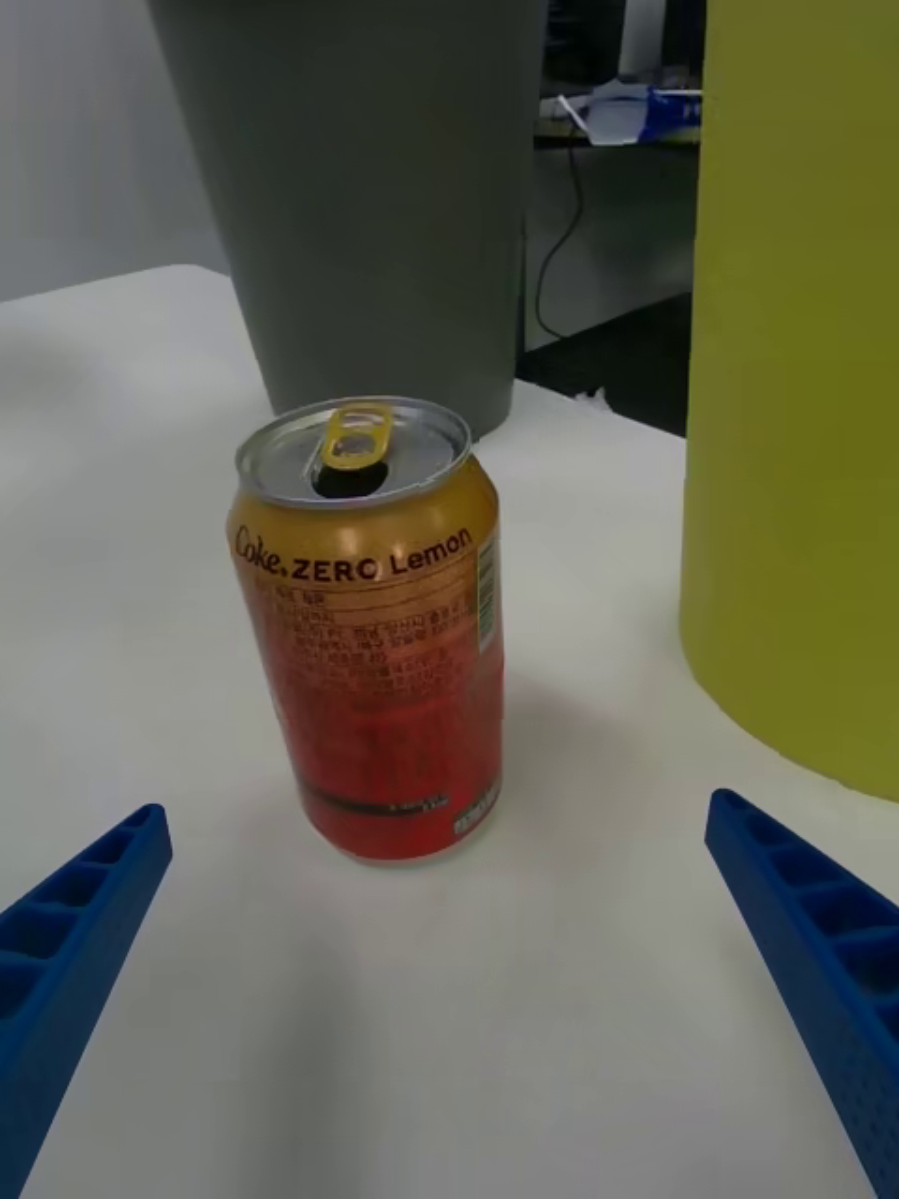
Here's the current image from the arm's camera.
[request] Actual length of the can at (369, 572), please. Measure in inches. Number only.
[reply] 5.2
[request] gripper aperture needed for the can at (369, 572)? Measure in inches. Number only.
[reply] 2.4
